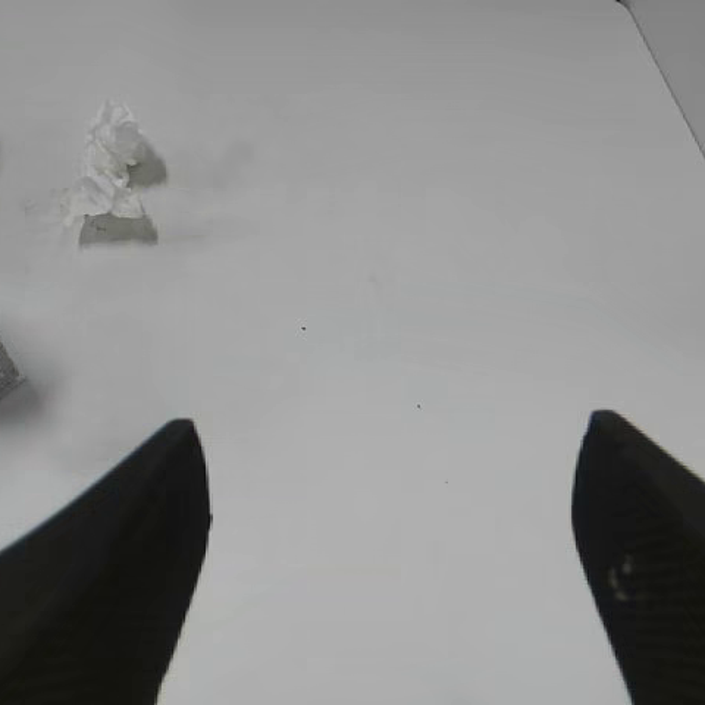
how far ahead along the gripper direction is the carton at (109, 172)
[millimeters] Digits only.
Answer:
367
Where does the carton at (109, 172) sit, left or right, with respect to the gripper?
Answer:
left
